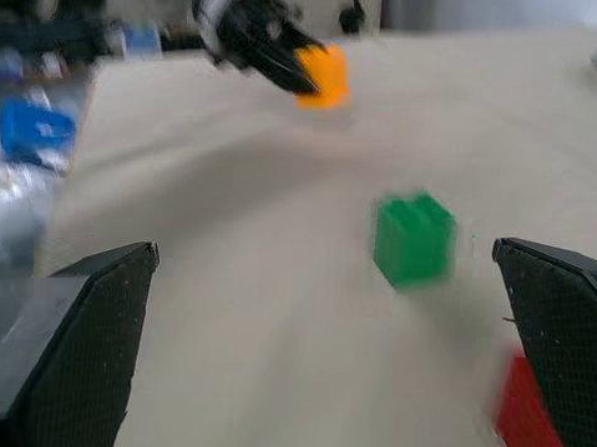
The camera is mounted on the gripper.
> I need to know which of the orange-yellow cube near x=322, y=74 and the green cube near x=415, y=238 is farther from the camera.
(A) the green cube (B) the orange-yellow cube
B
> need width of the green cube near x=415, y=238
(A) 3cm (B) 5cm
B
